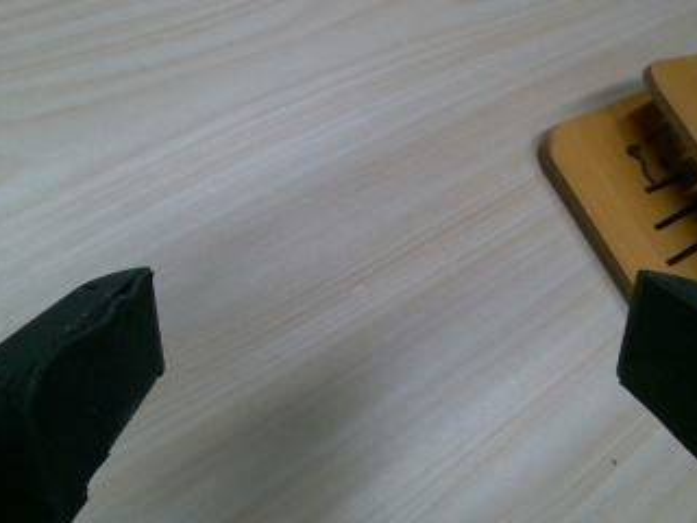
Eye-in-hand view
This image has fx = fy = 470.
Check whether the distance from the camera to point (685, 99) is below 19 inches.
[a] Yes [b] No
[a]

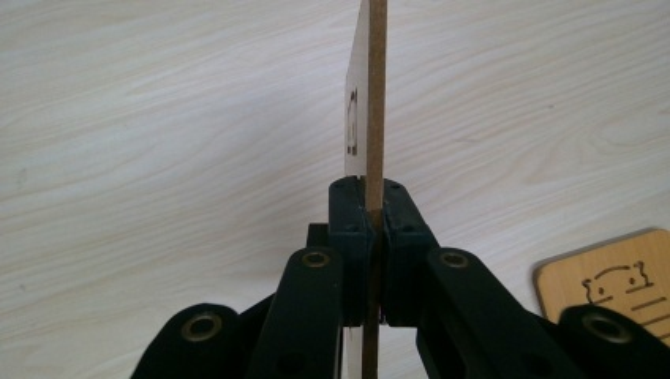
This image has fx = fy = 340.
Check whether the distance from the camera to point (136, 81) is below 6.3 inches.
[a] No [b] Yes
[a]

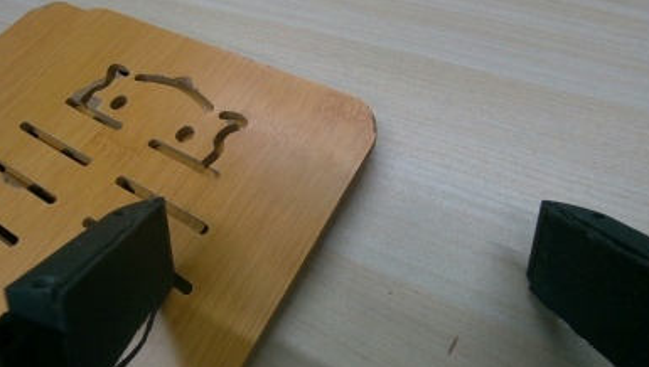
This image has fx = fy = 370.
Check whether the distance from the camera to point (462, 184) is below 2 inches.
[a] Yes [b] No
[b]

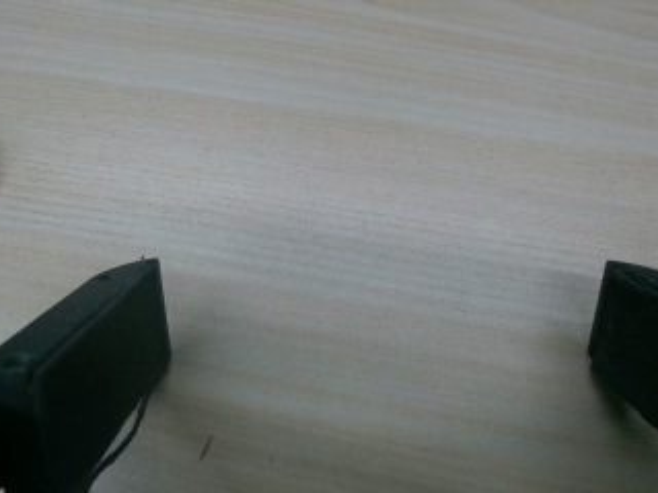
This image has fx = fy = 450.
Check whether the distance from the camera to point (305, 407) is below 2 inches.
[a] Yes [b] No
[b]

